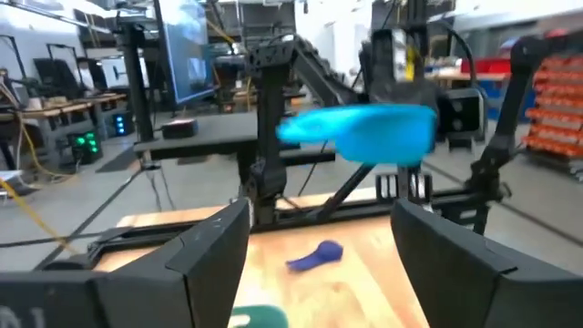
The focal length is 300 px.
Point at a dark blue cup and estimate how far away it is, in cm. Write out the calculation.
Pixel: (314, 257)
Edge pixels: (286, 264), (342, 248)
Size in the image = sqrt((342 - 286)^2 + (264 - 248)^2) = 58 px
Physical size: about 12.0 cm
Depth = focal length * physical size / size in the image = 300 * 12.0 / 58 = 62.1 cm
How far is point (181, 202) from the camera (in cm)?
268.0
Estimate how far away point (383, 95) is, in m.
0.282
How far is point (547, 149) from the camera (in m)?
3.240
